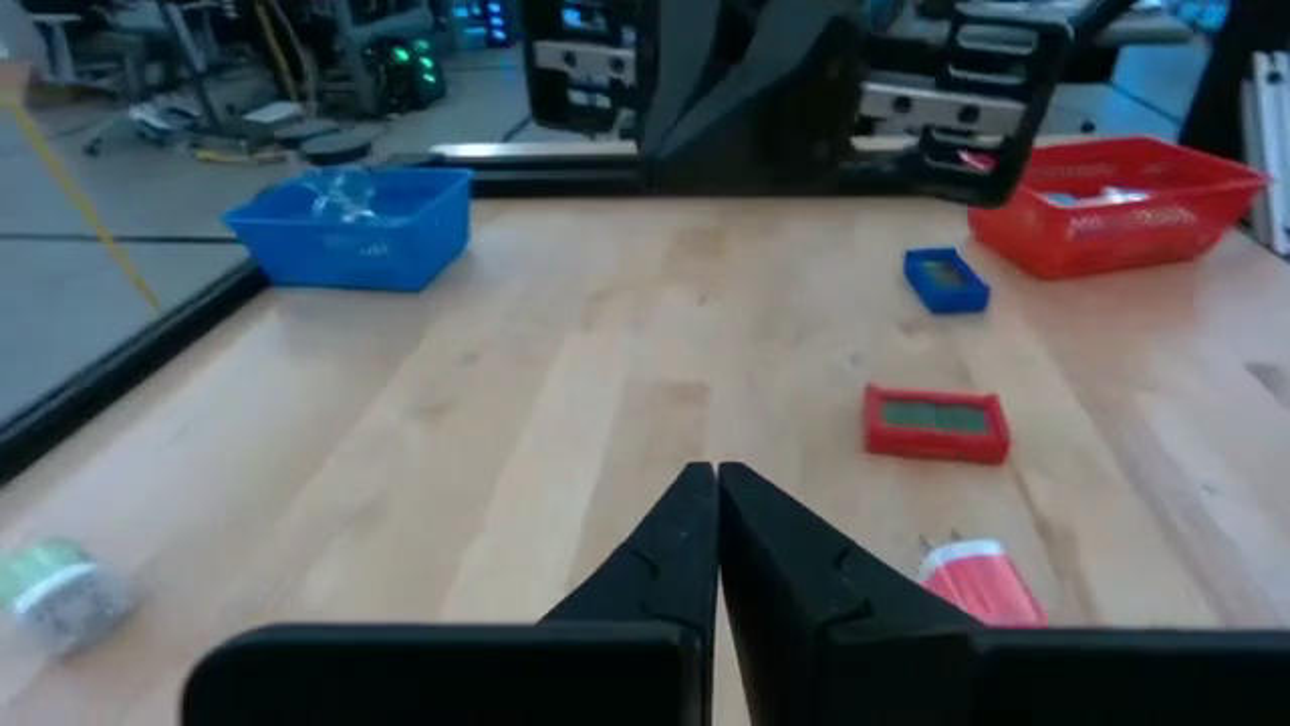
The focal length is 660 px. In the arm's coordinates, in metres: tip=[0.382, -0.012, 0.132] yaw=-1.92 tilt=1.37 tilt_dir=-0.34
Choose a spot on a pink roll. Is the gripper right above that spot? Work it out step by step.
Pink roll: at (976, 581)
Spot straight below the gripper: below the picture
Offset right in the picture ≈ 0.092 m
Offset up in the picture ≈ 0.063 m
Picture right, in the arm's axes = (cos(yaw), sin(yaw)) = (cos(-1.92), sin(-1.92)) = (-0.342, -0.940)
Picture up, in the arm's axes = (-sin(yaw), cos(yaw)) = (0.940, -0.342)
Move = offset right × picture right + offset up × picture up = 0.092 × (-0.342, -0.940) + 0.063 × (0.940, -0.342) = (0.028, -0.108) m
New position = tip + move = (0.382, -0.012) + (0.028, -0.108) = (0.410, -0.120) m
Length of the move = √(0.028² + (-0.108)²) = 0.112 m
Lined up (within 0.02 m)? 0.112 ≥ 0.02, so no
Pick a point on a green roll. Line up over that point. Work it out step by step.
Green roll: at (59, 585)
Spot straight below the gripper: below the picture
Offset right in the picture ≈ -0.231 m
Offset up in the picture ≈ 0.076 m
Picture right, in the arm's axes = (cos(yaw), sin(yaw)) = (cos(-1.92), sin(-1.92)) = (-0.342, -0.940)
Picture up, in the arm's axes = (-sin(yaw), cos(yaw)) = (0.940, -0.342)
Move = offset right × picture right + offset up × picture up = -0.231 × (-0.342, -0.940) + 0.076 × (0.940, -0.342) = (0.150, 0.191) m
New position = tip + move = (0.382, -0.012) + (0.150, 0.191) = (0.532, 0.179) m
Length of the move = √(0.150² + 0.191²) = 0.243 m
Already lined up (within 0.02 m)? 0.243 ≥ 0.02, so no
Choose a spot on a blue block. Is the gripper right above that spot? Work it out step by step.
Blue block: at (944, 281)
Spot straight below the gripper: below the picture
Offset right in the picture ≈ 0.171 m
Offset up in the picture ≈ 0.299 m
Picture right, in the arm's axes = (cos(yaw), sin(yaw)) = (cos(-1.92), sin(-1.92)) = (-0.342, -0.940)
Picture up, in the arm's axes = (-sin(yaw), cos(yaw)) = (0.940, -0.342)
Move = offset right × picture right + offset up × picture up = 0.171 × (-0.342, -0.940) + 0.299 × (0.940, -0.342) = (0.223, -0.263) m
New position = tip + move = (0.382, -0.012) + (0.223, -0.263) = (0.605, -0.275) m
Length of the move = √(0.223² + (-0.263)²) = 0.345 m
Lined up (within 0.02 m)? 0.345 ≥ 0.02, so no
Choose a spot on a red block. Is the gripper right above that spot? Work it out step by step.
Red block: at (934, 422)
Spot straight below the gripper: below the picture
Offset right in the picture ≈ 0.116 m
Offset up in the picture ≈ 0.164 m
Picture right, in the arm's axes = (cos(yaw), sin(yaw)) = (cos(-1.92), sin(-1.92)) = (-0.342, -0.940)
Picture up, in the arm's axes = (-sin(yaw), cos(yaw)) = (0.940, -0.342)
Move = offset right × picture right + offset up × picture up = 0.116 × (-0.342, -0.940) + 0.164 × (0.940, -0.342) = (0.114, -0.165) m
New position = tip + move = (0.382, -0.012) + (0.114, -0.165) = (0.496, -0.177) m
Length of the move = √(0.114² + (-0.165)²) = 0.201 m
Lined up (within 0.02 m)? 0.201 ≥ 0.02, so no
